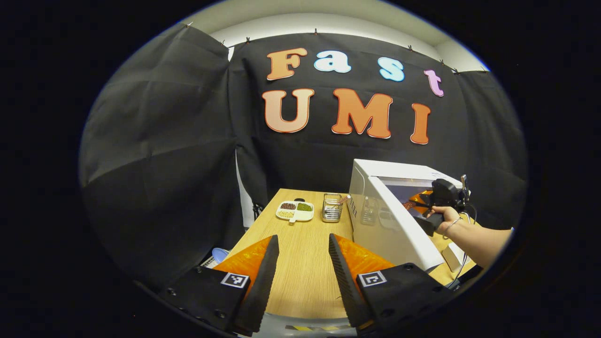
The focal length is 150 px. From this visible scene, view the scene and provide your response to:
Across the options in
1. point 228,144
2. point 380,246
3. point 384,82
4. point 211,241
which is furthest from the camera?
point 228,144

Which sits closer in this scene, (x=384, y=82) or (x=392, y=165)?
(x=392, y=165)

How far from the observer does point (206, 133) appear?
2.528 feet

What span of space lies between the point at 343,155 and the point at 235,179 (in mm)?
771

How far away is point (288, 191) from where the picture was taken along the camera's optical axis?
2.817ft

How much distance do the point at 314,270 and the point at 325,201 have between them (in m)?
0.322

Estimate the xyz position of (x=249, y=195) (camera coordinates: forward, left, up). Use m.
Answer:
(1.131, 0.410, -0.209)

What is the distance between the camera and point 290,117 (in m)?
0.856

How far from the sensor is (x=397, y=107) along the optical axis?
70.1cm

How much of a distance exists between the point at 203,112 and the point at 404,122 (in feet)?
4.080

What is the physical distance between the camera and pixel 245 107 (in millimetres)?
928

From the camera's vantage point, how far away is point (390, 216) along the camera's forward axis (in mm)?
210

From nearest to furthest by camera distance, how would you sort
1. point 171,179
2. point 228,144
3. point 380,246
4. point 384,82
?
point 380,246, point 171,179, point 384,82, point 228,144

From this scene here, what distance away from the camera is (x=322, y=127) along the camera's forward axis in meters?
0.828

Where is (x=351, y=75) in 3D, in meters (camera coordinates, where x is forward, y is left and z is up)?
(0.699, -0.311, 0.672)

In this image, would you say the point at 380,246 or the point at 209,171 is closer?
the point at 380,246

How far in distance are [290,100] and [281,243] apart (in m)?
0.848

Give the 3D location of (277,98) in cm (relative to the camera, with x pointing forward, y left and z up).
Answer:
(83.5, 14.5, 52.4)

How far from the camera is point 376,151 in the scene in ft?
2.648

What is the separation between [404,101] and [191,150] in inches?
51.37

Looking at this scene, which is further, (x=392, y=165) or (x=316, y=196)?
(x=316, y=196)

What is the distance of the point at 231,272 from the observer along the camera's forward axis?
0.242ft

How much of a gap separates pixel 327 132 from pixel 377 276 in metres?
0.847
